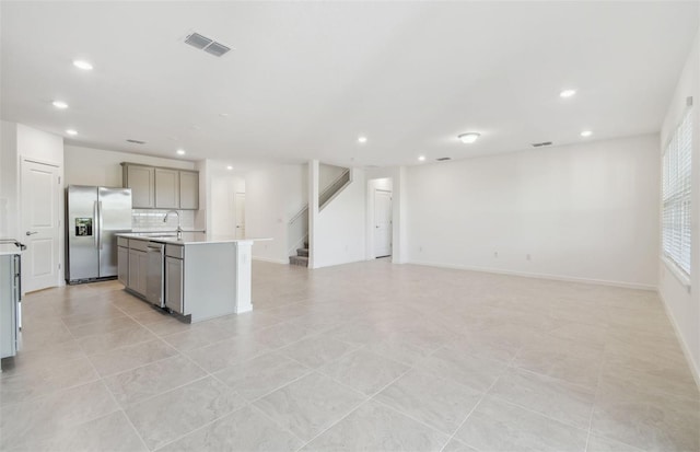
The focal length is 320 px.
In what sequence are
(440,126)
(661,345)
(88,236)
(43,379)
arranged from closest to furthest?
(43,379) < (661,345) < (440,126) < (88,236)

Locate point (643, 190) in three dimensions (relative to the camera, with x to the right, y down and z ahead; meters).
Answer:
(4.88, -0.58, 5.38)

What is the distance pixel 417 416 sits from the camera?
1919mm

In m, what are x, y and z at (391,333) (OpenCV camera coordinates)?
(0.42, 1.10, 3.32)

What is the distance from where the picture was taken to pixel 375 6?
2148mm

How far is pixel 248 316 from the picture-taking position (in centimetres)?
387

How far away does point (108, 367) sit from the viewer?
2.52 metres

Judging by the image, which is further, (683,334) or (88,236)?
(88,236)

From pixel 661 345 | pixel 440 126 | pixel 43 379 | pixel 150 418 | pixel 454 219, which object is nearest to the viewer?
pixel 150 418

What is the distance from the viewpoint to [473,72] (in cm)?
310

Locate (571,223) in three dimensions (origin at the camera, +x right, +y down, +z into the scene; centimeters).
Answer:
(416, -4, 608)

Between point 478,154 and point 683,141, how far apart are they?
3.87 meters

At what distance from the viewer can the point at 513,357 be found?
2.74m

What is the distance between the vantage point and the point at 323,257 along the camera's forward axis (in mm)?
7980

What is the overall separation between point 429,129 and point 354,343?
3.50 meters

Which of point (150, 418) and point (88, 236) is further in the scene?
point (88, 236)

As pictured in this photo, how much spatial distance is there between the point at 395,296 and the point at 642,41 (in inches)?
151

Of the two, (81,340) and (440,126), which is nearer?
(81,340)

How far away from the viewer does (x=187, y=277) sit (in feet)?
11.7

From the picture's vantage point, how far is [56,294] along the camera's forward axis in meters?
4.89

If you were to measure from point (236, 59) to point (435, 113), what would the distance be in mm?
2572

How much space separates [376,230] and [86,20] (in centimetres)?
807

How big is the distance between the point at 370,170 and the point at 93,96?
21.1 ft
